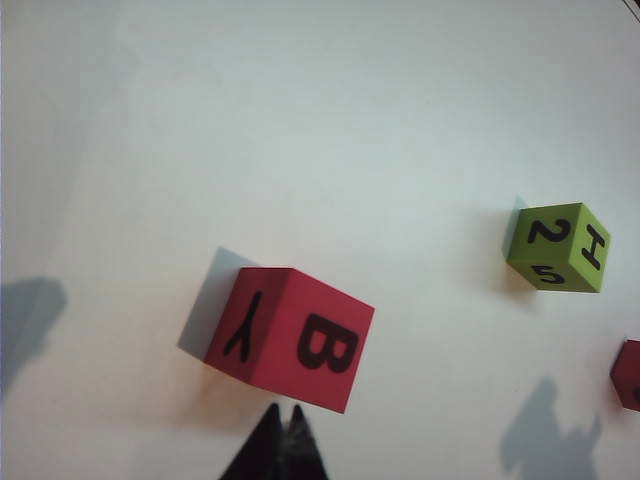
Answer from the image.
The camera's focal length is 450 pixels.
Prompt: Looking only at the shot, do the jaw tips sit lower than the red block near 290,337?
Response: Yes.

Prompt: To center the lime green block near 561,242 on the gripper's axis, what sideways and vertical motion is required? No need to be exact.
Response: 0.18 metres right, 0.08 metres down.

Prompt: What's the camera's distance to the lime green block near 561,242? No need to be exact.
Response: 0.33 metres.

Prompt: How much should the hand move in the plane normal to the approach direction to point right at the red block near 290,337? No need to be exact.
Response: 0.01 metres left, 0.05 metres down.

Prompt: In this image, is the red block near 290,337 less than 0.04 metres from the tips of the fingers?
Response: No.

